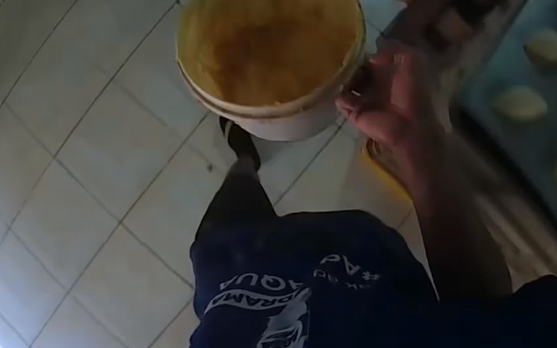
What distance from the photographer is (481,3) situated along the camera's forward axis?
103.9 cm

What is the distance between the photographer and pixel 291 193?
150.1 centimetres

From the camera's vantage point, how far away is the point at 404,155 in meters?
0.39

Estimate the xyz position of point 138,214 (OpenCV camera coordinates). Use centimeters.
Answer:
(-54.8, 16.0, 149.9)

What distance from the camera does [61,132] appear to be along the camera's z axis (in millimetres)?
1509

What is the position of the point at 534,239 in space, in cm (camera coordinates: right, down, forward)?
(50.4, 12.5, 66.0)

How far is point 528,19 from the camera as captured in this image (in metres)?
0.56

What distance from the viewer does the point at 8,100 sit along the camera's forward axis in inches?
58.56

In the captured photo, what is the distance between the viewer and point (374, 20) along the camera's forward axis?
1.54 meters

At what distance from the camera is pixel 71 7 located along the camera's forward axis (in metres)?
1.50

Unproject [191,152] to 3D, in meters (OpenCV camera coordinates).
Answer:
(-0.332, -0.083, 1.500)

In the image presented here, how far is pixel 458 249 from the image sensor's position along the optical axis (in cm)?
38.7
